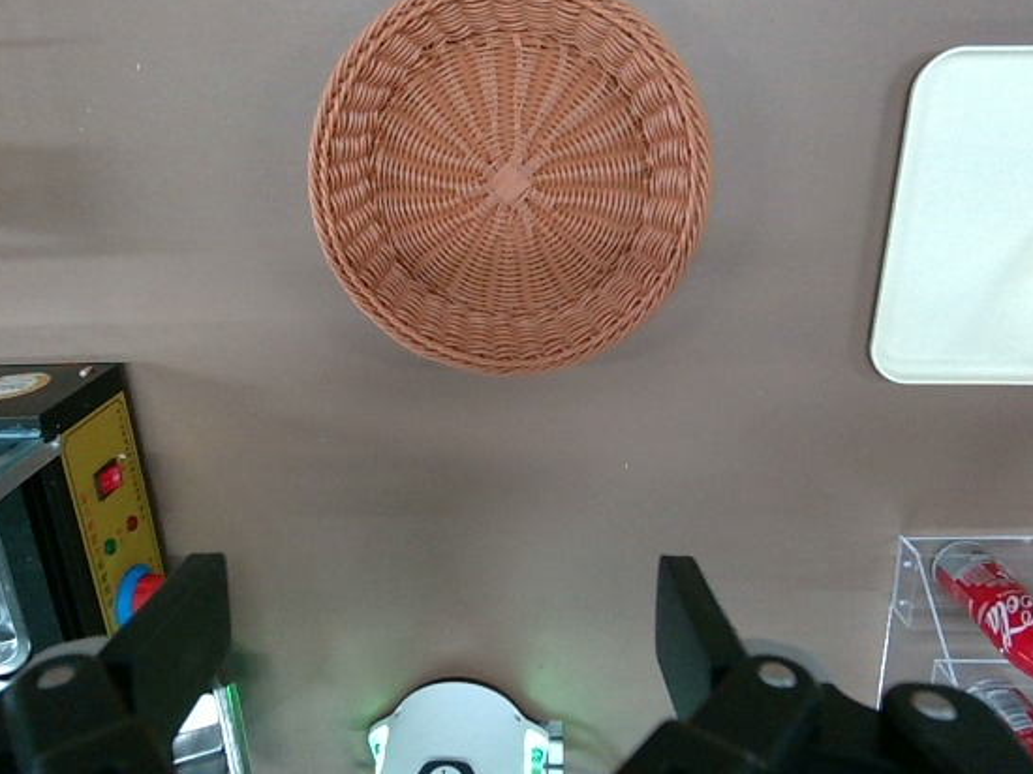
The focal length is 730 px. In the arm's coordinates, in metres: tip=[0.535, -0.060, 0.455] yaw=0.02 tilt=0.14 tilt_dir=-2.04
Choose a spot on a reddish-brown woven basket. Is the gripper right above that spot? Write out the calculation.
Reddish-brown woven basket: at (511, 149)
Where the gripper would land: (518, 243)
Offset right in the image ~ -0.005 m
Offset up in the image ~ 0.073 m
Image right, in the arm's axes = (cos(yaw), sin(yaw)) = (cos(0.02), sin(0.02)) = (1.000, 0.020)
Image up, in the arm's axes = (-sin(yaw), cos(yaw)) = (-0.020, 1.000)
Move = offset right * image right + offset up * image up = -0.005 * (1.000, 0.020) + 0.073 * (-0.020, 1.000) = (-0.006, 0.073) m
Goal = tip + move = (0.535, -0.060) + (-0.006, 0.073) = (0.529, 0.013) m
Distance to move = sqrt((-0.006)**2 + 0.073**2) = 0.073 m
Lined up (within 0.02 m)? 0.073 >= 0.02, so no
